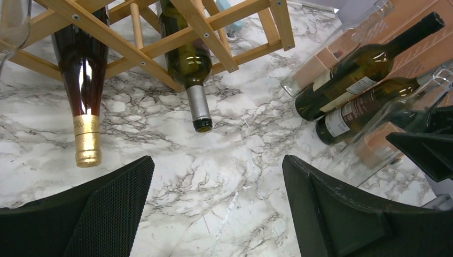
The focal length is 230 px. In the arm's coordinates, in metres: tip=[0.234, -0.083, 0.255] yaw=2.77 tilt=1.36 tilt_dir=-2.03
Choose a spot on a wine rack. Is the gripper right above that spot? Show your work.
Wine rack: pixel (67, 12)
Where the gripper would land: (157, 211)
Error right in the picture: about -0.140 m
Error up in the picture: about 0.167 m
Picture right, in the arm's axes = (cos(yaw), sin(yaw)) = (cos(2.77), sin(2.77)) = (-0.932, 0.363)
Picture up, in the arm's axes = (-sin(yaw), cos(yaw)) = (-0.363, -0.932)
Move = error right * picture right + error up * picture up = -0.140 * (-0.932, 0.363) + 0.167 * (-0.363, -0.932) = (0.070, -0.206) m
Goal = tip + move = (0.234, -0.083) + (0.070, -0.206) = (0.304, -0.289) m
Distance to move = sqrt(0.070^2 + (-0.206)^2) = 0.218 m
Lined up (within 0.02 m)? 0.218 >= 0.02, so no
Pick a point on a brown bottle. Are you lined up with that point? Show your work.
Brown bottle: pixel (80, 51)
Where the gripper would land: (157, 211)
Error right in the picture: about -0.137 m
Error up in the picture: about 0.179 m
Picture right, in the arm's axes = (cos(yaw), sin(yaw)) = (cos(2.77), sin(2.77)) = (-0.932, 0.363)
Picture up, in the arm's axes = (-sin(yaw), cos(yaw)) = (-0.363, -0.932)
Move = error right * picture right + error up * picture up = -0.137 * (-0.932, 0.363) + 0.179 * (-0.363, -0.932) = (0.063, -0.217) m
Goal = tip + move = (0.234, -0.083) + (0.063, -0.217) = (0.297, -0.300) m
Distance to move = sqrt(0.063^2 + (-0.217)^2) = 0.226 m
Lined up (within 0.02 m)? 0.226 >= 0.02, so no
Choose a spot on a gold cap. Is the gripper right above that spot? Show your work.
Gold cap: pixel (88, 155)
Where the gripper would land: (157, 211)
Error right in the picture: about -0.099 m
Error up in the picture: about 0.051 m
Picture right, in the arm's axes = (cos(yaw), sin(yaw)) = (cos(2.77), sin(2.77)) = (-0.932, 0.363)
Picture up, in the arm's axes = (-sin(yaw), cos(yaw)) = (-0.363, -0.932)
Move = error right * picture right + error up * picture up = -0.099 * (-0.932, 0.363) + 0.051 * (-0.363, -0.932) = (0.074, -0.083) m
Goal = tip + move = (0.234, -0.083) + (0.074, -0.083) = (0.308, -0.166) m
Distance to move = sqrt(0.074^2 + (-0.083)^2) = 0.111 m
Lined up (within 0.02 m)? 0.111 >= 0.02, so no
